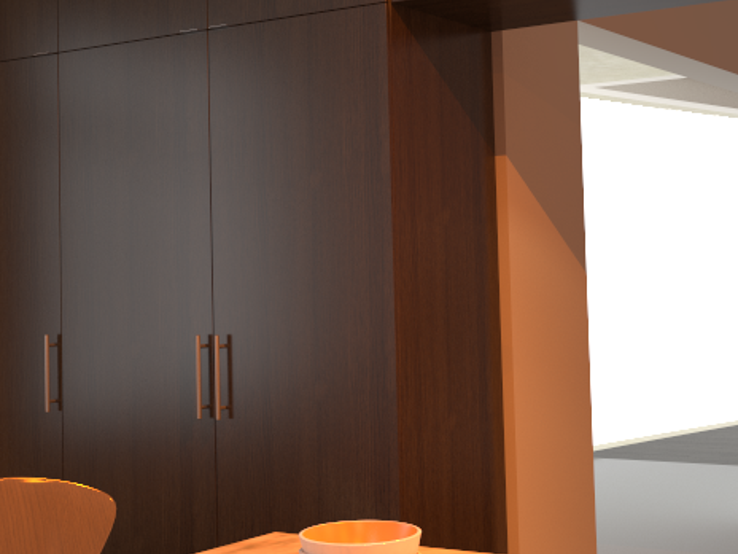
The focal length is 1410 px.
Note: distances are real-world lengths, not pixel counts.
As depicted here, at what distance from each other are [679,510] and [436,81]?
187 inches

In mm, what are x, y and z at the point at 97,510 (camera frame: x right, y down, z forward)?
(-448, 384, 2339)

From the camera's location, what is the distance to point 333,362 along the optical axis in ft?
13.4

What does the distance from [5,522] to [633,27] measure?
384 centimetres

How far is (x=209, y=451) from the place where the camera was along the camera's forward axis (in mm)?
4319

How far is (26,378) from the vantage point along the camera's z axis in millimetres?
4736

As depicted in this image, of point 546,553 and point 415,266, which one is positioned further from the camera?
point 546,553

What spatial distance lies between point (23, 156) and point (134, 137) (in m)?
0.51

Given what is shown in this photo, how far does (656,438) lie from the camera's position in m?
11.8

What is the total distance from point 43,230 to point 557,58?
1.84 metres

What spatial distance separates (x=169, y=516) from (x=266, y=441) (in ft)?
1.48

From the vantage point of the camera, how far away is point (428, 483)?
4.10m

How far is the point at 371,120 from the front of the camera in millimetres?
3995

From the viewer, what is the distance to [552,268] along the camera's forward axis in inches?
187

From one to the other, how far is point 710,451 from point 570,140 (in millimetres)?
6555

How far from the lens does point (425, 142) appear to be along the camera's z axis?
4130 mm

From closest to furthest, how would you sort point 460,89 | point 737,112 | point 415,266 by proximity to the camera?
point 415,266 < point 460,89 < point 737,112

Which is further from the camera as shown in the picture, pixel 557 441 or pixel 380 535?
pixel 557 441

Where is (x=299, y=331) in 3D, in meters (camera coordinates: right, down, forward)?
(-0.20, 0.16, 4.14)

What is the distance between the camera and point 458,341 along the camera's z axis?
427 centimetres

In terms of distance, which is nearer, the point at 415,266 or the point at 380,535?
the point at 380,535

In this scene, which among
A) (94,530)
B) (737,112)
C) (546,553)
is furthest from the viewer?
(737,112)

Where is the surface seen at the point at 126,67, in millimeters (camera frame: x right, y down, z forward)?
(-782, -674, 4488)
